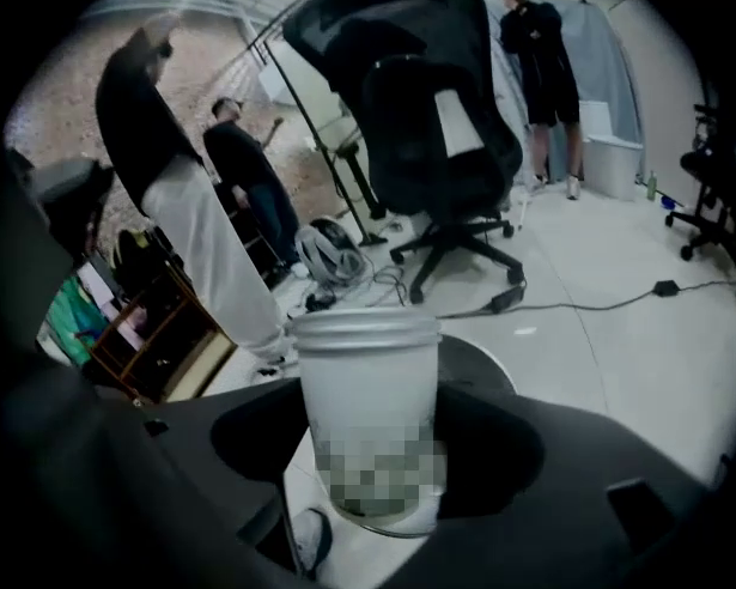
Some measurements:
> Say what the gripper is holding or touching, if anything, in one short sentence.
The gripper appears to be holding a white cup-like container.
> Length of the straight line joining the black office chair seen at (429, 133) and the white paper cup seen at (365, 395)? In inches, please. No need to be exact.
20
> Estimate depth: the black office chair seen at (429, 133). In inches, please. No need to be exact.
12
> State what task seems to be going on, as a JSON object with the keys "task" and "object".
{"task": "holding or moving a container", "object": "white cup-like container"}
> which one is more distant the white paper cup seen at (365, 395) or the spot at (531, 351)
spot at (531, 351)
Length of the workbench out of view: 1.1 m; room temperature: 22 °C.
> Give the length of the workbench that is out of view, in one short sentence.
The workbench is 1.1 m long.
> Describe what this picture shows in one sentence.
A fisheye view from a gripper shows a white cup-like container with a partly pixelated side in front of it, in a room with black office chairs, cables on a pale floor and several people standing around.
